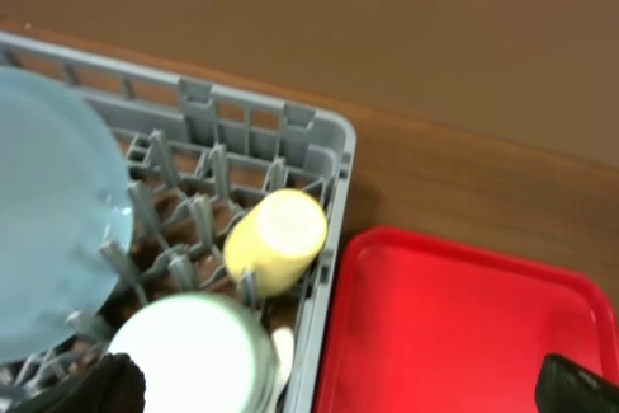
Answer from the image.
In the photo, the yellow cup near (277, 239) is found to the left of the gripper.
Compared with the jaws, the mint bowl near (188, 374) is off to the left.
The blue plate near (10, 209) lies roughly 28.8 centimeters from the fingertips.
Depth-wise, along the approach, the mint bowl near (188, 374) lies in front of the fingers by 12.5 centimeters.
Along the tool axis, the yellow cup near (277, 239) sits beyond the tool tip by 19.9 centimeters.
